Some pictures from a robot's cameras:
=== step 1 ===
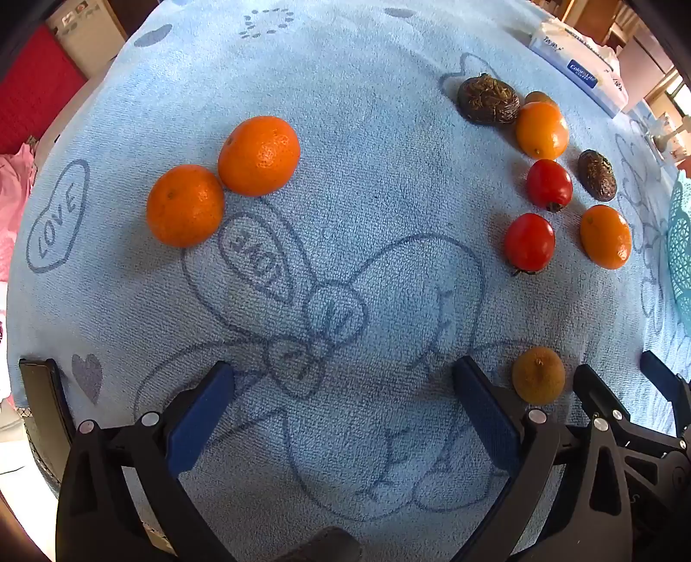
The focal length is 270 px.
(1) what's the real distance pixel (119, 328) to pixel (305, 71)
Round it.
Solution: 9 inches
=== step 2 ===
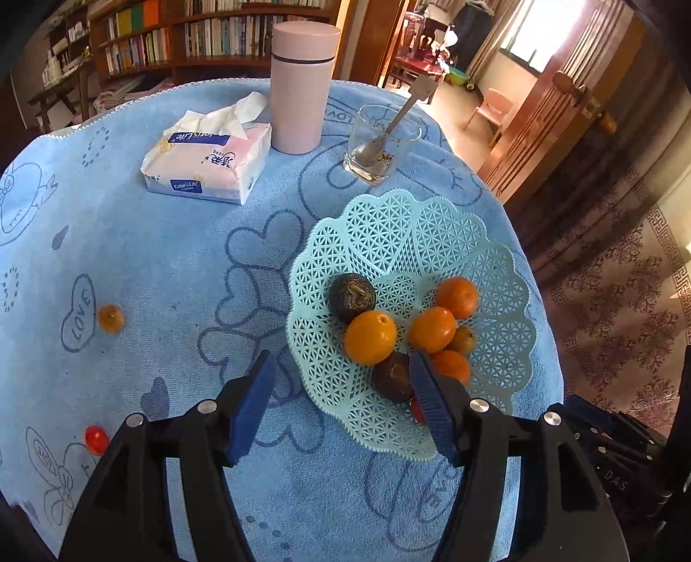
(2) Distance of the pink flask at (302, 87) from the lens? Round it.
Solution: 8 inches
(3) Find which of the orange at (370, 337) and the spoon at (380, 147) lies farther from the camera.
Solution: the spoon
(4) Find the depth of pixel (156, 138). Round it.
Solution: 10 inches
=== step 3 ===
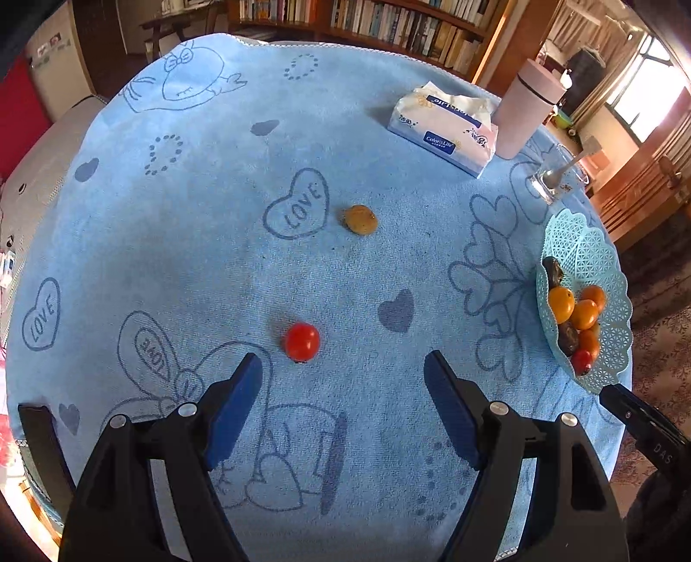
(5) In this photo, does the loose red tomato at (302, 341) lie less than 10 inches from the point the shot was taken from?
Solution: yes
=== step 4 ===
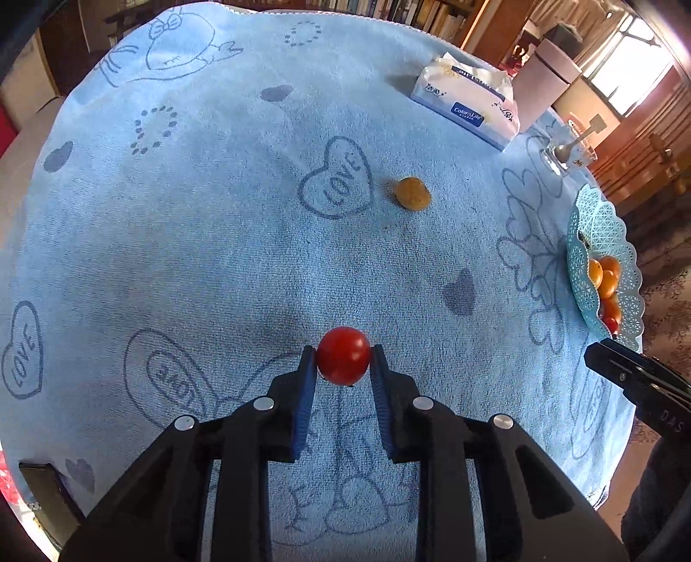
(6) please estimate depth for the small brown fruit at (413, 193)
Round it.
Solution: 7 inches
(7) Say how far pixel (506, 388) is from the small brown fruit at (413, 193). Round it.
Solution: 7 inches
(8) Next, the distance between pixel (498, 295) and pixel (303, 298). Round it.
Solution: 6 inches
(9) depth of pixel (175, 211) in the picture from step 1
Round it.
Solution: 5 inches
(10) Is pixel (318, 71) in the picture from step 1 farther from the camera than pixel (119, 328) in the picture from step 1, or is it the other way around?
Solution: pixel (318, 71) in the picture from step 1
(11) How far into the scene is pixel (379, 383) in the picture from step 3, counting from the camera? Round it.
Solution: 8 inches
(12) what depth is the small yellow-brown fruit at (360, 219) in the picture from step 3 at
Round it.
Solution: 9 inches
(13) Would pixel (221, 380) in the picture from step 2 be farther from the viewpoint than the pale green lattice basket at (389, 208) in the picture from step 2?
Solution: no
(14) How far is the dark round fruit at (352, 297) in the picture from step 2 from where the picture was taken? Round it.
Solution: 8 inches
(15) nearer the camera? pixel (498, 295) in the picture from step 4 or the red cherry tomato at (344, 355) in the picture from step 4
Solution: the red cherry tomato at (344, 355) in the picture from step 4
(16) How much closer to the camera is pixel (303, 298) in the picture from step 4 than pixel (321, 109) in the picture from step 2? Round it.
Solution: 3 inches
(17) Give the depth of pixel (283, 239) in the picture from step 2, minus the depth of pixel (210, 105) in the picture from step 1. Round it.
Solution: 3 inches
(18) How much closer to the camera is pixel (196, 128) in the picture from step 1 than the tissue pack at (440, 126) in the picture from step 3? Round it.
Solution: 4 inches
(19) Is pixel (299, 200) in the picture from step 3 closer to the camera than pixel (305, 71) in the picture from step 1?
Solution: no
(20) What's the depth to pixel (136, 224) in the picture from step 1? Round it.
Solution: 6 inches
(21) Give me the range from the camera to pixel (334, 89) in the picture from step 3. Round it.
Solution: 12 inches
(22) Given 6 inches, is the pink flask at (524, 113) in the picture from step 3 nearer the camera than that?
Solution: no
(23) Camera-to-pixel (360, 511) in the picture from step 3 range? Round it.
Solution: 6 inches
